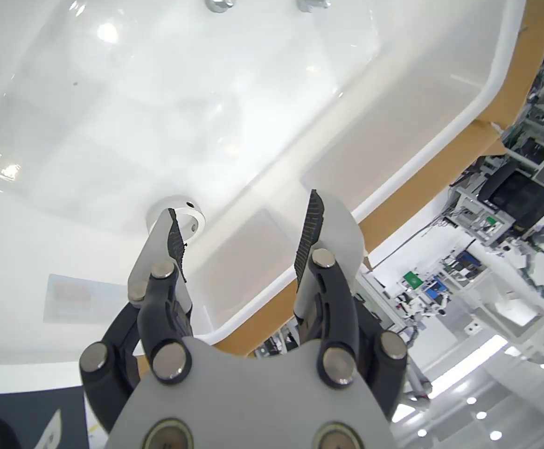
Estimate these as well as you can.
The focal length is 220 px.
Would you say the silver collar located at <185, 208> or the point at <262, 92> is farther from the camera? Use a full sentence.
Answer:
Between the point at <262, 92> and the silver collar located at <185, 208>, the one that lies farther from the camera is the silver collar located at <185, 208>.
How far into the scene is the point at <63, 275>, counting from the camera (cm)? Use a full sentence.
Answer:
Seen from the camera, the point at <63, 275> lies at a depth of 18.2cm.
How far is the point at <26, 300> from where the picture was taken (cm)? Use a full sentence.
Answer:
The z-distance from the camera to the point at <26, 300> is 17.9cm.
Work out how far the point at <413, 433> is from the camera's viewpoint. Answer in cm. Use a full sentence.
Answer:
Relative to the camera, the point at <413, 433> sits at a depth of 464.6cm.
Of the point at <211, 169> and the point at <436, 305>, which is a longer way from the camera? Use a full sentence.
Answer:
Of the two, the point at <211, 169> and the point at <436, 305>, the farther is the point at <436, 305>.
